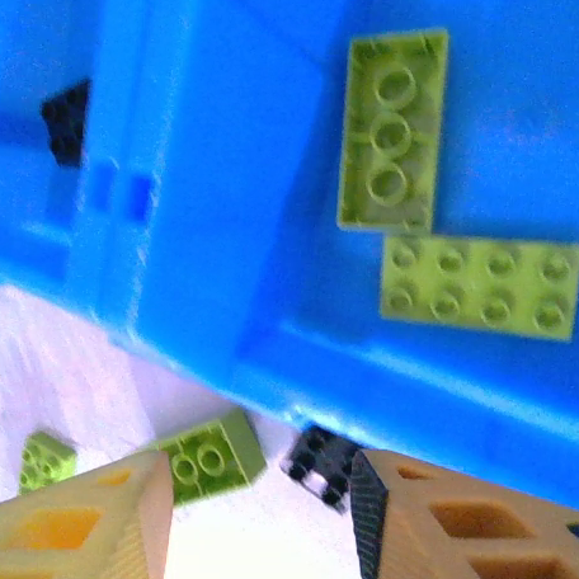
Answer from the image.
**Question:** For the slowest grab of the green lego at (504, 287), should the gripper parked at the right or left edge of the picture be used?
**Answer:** Left.

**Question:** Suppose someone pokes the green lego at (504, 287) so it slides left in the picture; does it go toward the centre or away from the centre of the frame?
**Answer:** Toward the centre.

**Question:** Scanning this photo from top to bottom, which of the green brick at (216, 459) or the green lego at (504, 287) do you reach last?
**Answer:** The green brick.

